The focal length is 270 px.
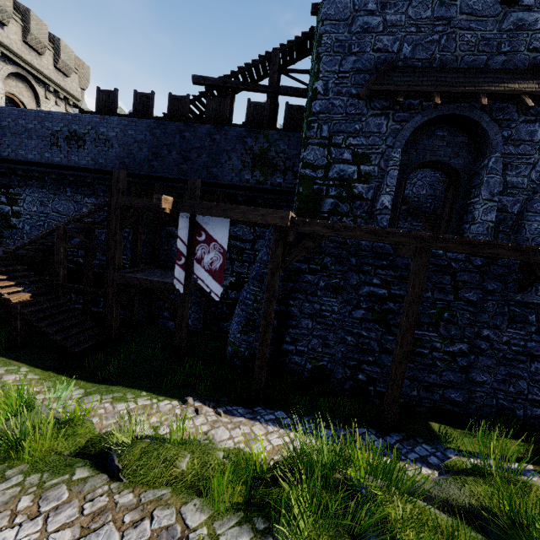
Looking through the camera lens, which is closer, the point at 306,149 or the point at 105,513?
the point at 105,513

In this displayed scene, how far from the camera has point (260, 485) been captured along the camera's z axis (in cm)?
383

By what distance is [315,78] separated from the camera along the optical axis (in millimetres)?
10016

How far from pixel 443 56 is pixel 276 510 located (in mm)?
12890

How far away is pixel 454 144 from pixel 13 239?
870 inches

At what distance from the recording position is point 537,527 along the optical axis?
336cm

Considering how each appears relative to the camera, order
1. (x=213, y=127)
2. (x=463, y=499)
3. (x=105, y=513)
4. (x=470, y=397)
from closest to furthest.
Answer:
(x=105, y=513), (x=463, y=499), (x=470, y=397), (x=213, y=127)

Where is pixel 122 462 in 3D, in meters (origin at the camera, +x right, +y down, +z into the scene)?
(-2.15, 2.82, 3.94)

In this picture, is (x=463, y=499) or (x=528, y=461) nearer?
(x=463, y=499)

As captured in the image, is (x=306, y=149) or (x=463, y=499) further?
(x=306, y=149)

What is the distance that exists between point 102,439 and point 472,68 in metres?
14.3

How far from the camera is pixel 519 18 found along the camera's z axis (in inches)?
335

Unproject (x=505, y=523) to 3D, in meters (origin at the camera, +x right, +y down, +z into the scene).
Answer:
(3.08, 3.31, 3.52)

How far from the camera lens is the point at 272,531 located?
2.92 meters

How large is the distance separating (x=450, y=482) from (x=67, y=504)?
18.2 feet

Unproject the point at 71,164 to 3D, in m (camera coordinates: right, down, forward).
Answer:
(-10.12, -5.39, 13.75)

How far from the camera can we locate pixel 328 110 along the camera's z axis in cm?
995

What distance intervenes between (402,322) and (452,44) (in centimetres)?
936

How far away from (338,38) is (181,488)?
13.2m

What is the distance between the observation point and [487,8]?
8.65 m

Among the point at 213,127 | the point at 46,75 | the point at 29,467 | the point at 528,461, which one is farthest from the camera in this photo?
the point at 46,75

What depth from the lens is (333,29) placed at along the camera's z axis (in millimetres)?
9625

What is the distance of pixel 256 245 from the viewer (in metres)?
13.6
